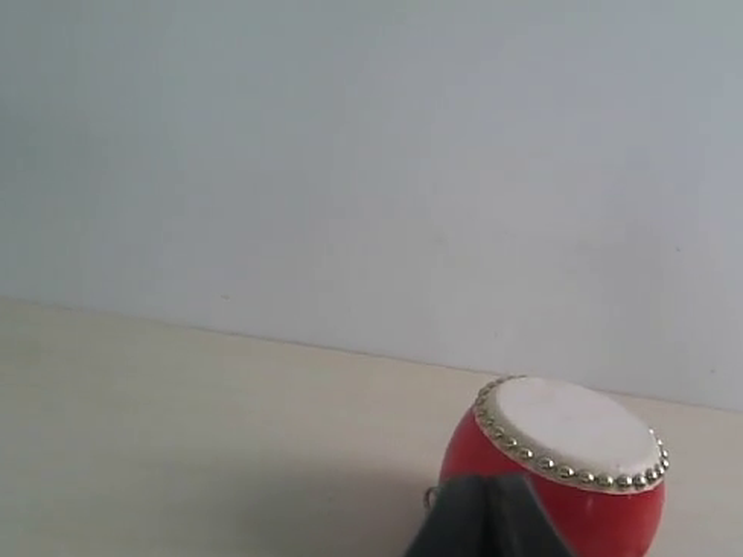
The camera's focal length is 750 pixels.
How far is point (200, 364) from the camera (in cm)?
61.0
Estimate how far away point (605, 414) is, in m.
0.473
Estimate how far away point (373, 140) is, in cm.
62.3
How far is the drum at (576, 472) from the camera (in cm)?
44.1
